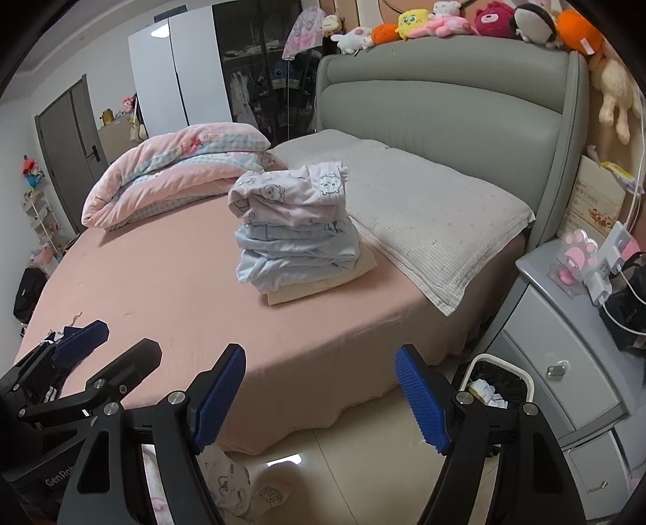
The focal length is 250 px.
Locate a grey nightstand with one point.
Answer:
[573, 335]

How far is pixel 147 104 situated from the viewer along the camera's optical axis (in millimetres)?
1217

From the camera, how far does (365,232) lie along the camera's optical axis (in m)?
0.57

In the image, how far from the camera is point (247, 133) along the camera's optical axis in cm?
78.6

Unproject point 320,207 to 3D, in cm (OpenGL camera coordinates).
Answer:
(-0.4, 10.1, -33.3)

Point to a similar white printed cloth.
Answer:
(238,485)

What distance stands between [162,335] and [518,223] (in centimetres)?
81.0

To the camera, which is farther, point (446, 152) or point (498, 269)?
point (446, 152)

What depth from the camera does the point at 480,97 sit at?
0.42 meters

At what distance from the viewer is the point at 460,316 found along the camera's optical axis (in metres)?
0.53

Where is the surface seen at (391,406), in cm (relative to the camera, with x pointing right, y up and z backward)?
(20.1, -37.3, -64.8)

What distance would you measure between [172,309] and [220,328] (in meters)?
0.15

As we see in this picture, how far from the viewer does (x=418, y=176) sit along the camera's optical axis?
2.073 ft

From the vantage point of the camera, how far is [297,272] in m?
0.40

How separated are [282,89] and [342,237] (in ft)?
6.68

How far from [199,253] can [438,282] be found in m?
0.57

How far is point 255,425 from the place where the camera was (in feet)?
1.49

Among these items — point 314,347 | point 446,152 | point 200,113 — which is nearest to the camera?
point 314,347

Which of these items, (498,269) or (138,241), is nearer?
(498,269)
